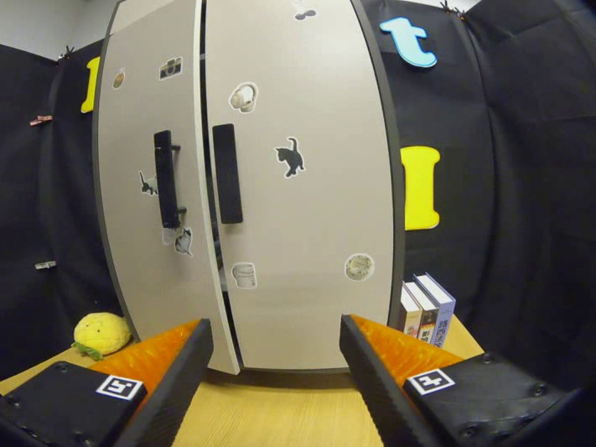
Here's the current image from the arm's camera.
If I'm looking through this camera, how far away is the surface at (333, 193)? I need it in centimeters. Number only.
35.2

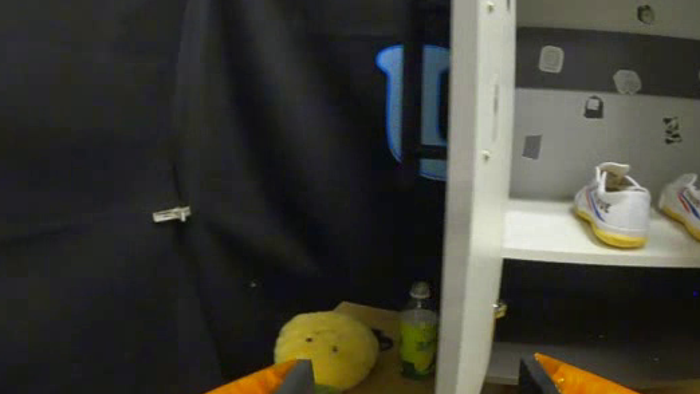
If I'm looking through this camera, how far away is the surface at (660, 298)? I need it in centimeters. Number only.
57.4

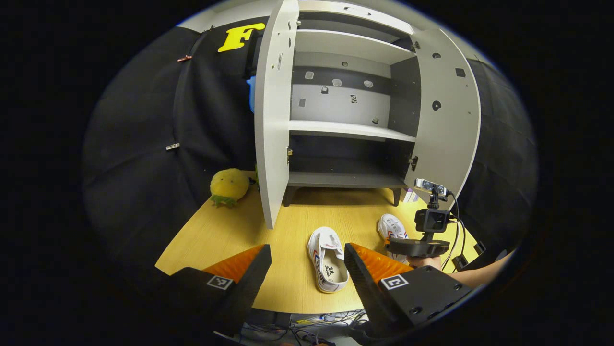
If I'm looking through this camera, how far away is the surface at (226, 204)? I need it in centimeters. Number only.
51.8

